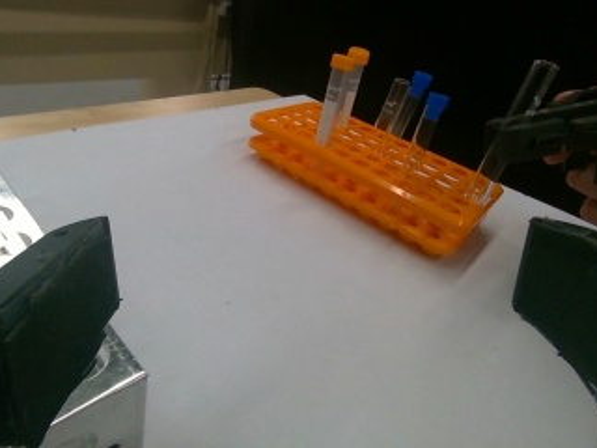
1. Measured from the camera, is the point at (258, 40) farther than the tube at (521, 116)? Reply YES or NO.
YES
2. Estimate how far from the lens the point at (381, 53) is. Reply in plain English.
1.24 m.
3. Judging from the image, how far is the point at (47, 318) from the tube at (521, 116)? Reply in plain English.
Roughly 0.30 m in a straight line.
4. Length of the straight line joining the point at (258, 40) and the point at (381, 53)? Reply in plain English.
About 0.48 m.
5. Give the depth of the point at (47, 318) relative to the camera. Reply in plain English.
About 0.06 m.
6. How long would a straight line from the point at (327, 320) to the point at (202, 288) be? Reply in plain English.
About 0.09 m.
